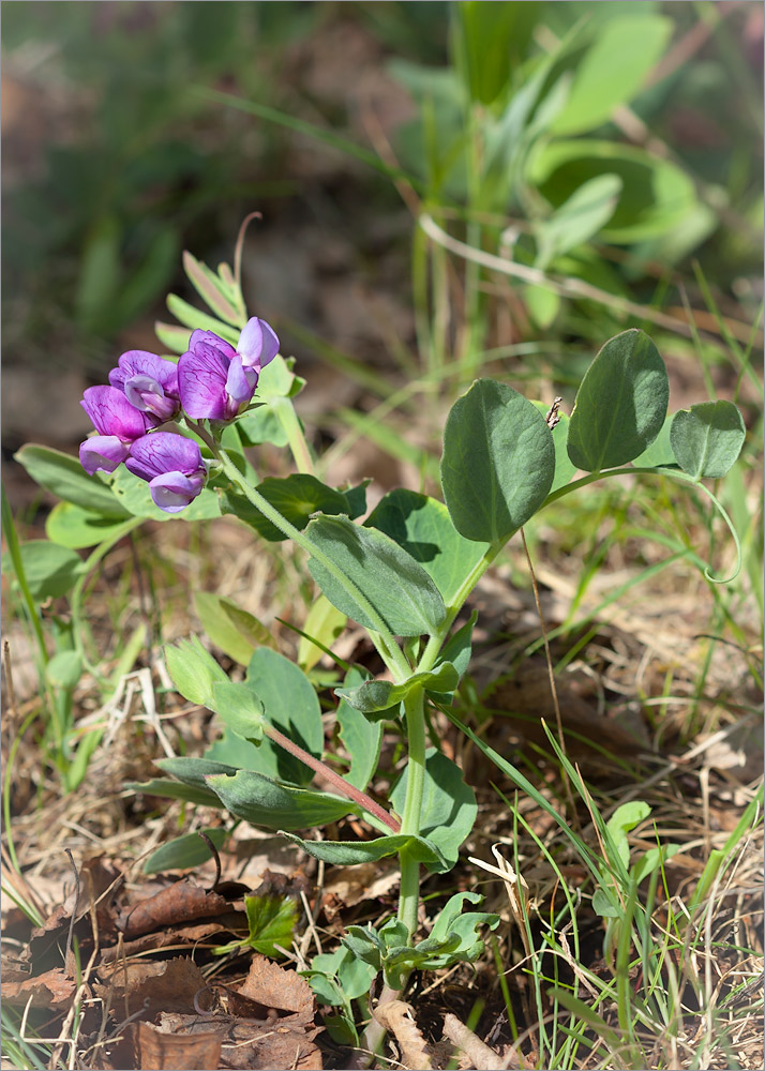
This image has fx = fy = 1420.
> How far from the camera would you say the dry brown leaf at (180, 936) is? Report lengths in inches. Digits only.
13.3
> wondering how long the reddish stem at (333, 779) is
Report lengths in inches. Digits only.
1.4
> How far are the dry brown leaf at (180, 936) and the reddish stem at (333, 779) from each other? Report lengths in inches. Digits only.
2.6
